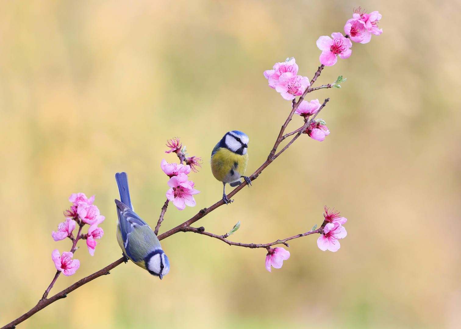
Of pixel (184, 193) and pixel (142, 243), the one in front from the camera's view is pixel (184, 193).
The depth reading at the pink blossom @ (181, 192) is 45 cm.
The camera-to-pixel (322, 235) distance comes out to 45 cm.
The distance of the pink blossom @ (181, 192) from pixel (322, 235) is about 14 cm.
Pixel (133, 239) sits 59 cm from the camera.
